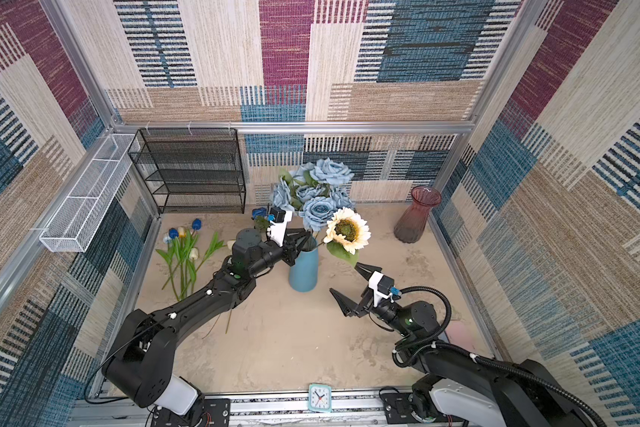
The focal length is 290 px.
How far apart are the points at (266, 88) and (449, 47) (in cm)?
53.8
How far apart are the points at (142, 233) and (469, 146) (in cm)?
129.0
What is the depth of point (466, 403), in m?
0.555
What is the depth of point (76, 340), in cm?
77.5
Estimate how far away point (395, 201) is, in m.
1.292
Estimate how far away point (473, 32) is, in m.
0.788
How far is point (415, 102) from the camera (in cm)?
94.2
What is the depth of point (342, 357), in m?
0.844
